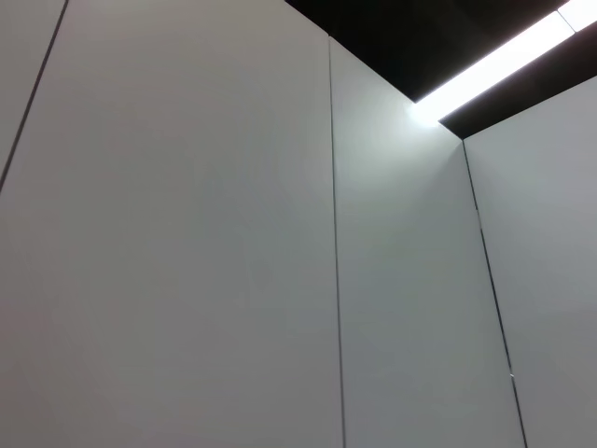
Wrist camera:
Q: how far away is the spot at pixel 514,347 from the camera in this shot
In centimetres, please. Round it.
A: 102 centimetres
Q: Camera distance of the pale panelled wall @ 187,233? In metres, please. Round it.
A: 0.58 metres
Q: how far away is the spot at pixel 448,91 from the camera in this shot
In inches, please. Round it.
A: 120 inches
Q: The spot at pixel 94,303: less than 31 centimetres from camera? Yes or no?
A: no
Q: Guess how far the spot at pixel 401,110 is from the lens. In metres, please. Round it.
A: 1.06 metres
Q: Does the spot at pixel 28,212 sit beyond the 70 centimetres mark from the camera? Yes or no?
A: no
